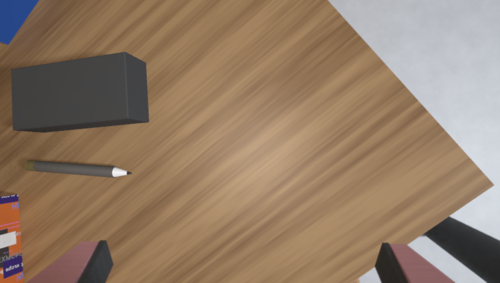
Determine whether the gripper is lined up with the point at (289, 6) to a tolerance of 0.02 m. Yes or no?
no
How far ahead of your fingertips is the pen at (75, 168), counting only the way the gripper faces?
0.157 m
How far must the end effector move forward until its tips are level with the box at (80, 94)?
0.166 m
